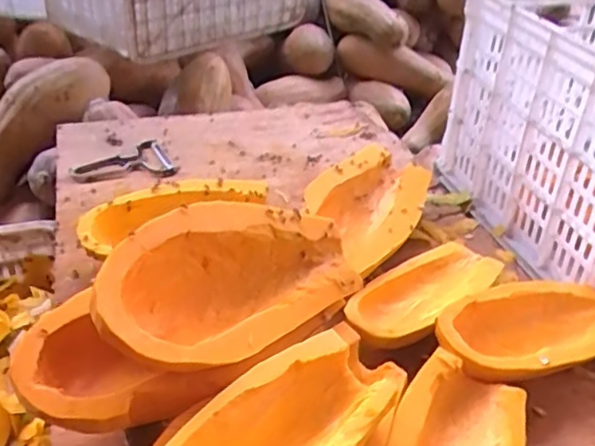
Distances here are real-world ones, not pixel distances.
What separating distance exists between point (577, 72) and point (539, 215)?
184 millimetres

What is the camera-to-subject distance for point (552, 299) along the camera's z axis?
26.44 inches

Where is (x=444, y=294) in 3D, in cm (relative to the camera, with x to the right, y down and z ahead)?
(16.7, 8.1, 71.0)

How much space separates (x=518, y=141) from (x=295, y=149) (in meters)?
0.343

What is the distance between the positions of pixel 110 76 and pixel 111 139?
26.7 centimetres

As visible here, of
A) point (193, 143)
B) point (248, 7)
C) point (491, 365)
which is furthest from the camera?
point (248, 7)

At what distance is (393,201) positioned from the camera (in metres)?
0.824

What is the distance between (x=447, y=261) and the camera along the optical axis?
0.735 meters

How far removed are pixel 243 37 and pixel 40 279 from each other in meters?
0.688

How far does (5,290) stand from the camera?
2.748 feet

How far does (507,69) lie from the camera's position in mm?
791

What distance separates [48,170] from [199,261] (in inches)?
22.98

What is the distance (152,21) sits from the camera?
112.1 centimetres

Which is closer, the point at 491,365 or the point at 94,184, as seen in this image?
the point at 491,365

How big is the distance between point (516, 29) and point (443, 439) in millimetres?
490

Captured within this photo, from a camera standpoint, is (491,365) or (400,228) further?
(400,228)

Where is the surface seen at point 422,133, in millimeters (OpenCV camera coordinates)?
(296, -212, 1471)

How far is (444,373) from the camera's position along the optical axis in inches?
22.07

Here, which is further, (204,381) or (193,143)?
(193,143)

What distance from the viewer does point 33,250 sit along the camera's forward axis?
32.96 inches

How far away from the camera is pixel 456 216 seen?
2.865 ft

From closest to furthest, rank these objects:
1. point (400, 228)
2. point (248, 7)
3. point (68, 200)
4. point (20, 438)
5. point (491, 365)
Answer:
point (491, 365)
point (20, 438)
point (400, 228)
point (68, 200)
point (248, 7)

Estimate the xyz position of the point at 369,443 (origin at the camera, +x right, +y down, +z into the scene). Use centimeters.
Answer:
(5.5, 17.0, 47.9)
